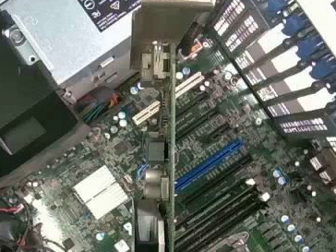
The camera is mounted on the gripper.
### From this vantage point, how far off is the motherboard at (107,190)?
38.2 centimetres

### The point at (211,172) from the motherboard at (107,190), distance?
11.3 centimetres

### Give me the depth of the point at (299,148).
40.6 centimetres

